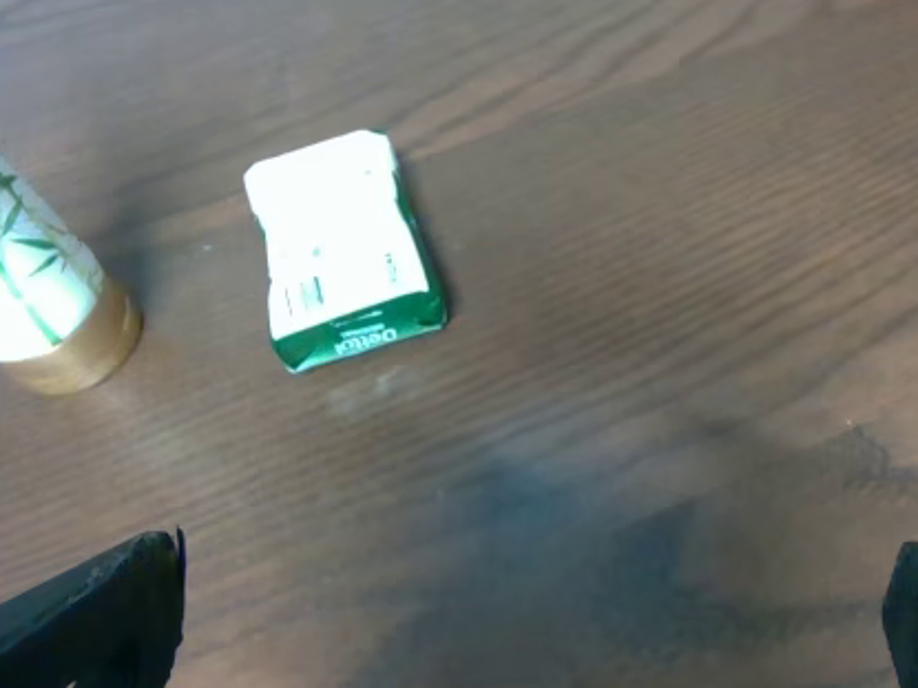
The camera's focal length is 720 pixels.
The width across the green-white packet @ 352,295 works out to 0.052 metres.
The distance between the lens and the green-white packet @ 352,295 is 0.234 metres.
